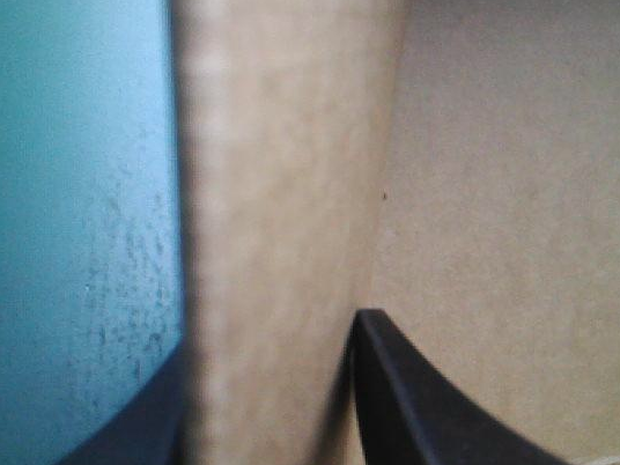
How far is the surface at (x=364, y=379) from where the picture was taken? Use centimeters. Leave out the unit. 10.8
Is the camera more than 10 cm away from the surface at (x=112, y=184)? yes
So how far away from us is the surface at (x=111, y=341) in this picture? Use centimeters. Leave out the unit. 30.6
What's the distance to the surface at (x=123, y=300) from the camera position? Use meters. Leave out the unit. 0.316
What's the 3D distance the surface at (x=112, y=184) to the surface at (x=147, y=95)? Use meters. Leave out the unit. 0.069
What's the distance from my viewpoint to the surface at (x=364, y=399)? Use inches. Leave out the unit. 4.3
